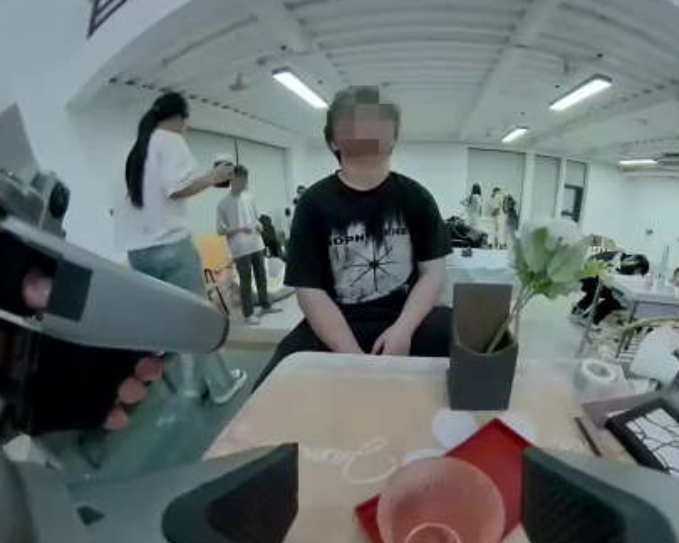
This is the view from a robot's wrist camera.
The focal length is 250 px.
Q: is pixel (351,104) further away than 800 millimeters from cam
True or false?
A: False
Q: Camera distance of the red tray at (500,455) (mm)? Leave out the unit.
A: 186
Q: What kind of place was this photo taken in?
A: A large white indoor room
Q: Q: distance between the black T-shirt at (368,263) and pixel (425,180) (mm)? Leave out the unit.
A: 4738
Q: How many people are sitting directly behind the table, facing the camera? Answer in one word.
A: One
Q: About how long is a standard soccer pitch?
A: About 105 metres
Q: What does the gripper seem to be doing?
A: It seems to be picking up or putting down a clear pink cup at a red tray.
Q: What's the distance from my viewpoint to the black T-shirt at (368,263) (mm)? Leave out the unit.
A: 716
